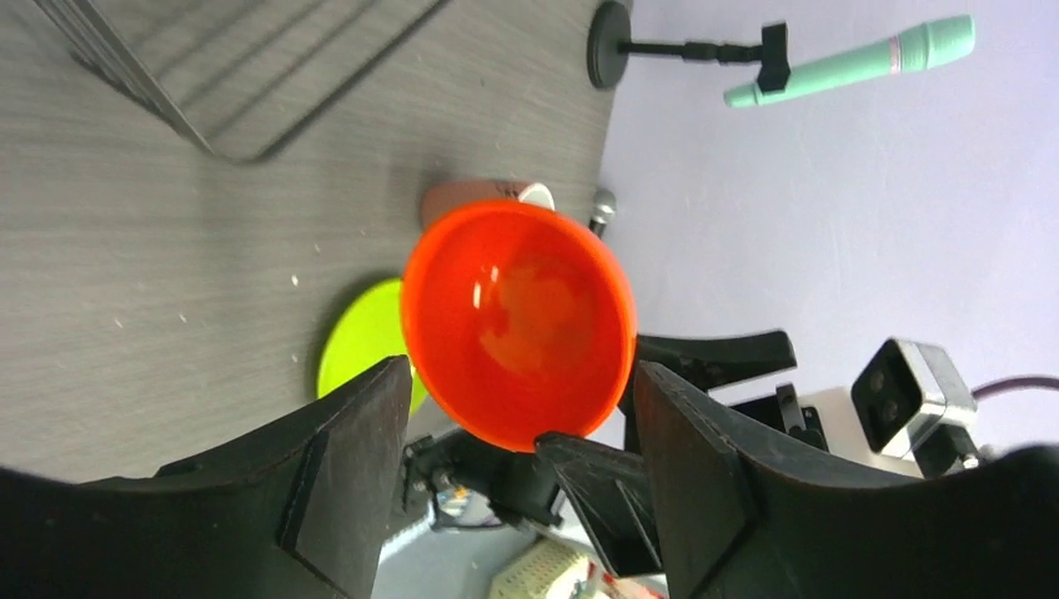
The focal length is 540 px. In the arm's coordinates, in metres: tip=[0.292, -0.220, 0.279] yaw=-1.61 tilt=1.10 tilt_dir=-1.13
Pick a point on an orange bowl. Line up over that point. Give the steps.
Orange bowl: pixel (516, 296)
Going straight down, the gripper lands at: (69, 224)
Offset right in the picture ≈ 0.085 m
Offset up in the picture ≈ -0.026 m
Picture right, in the arm's axes = (cos(yaw), sin(yaw)) = (cos(-1.61), sin(-1.61)) = (-0.039, -0.999)
Picture up, in the arm's axes = (-sin(yaw), cos(yaw)) = (0.999, -0.039)
Move = offset right * picture right + offset up * picture up = 0.085 * (-0.039, -0.999) + (-0.026) * (0.999, -0.039) = (-0.029, -0.084) m
Target = tip + move = (0.292, -0.220) + (-0.029, -0.084) = (0.263, -0.304) m
Length of the move = sqrt((-0.029)^2 + (-0.084)^2) = 0.089 m
Lined up to begin with (within 0.02 m)? 0.089 >= 0.02, so no
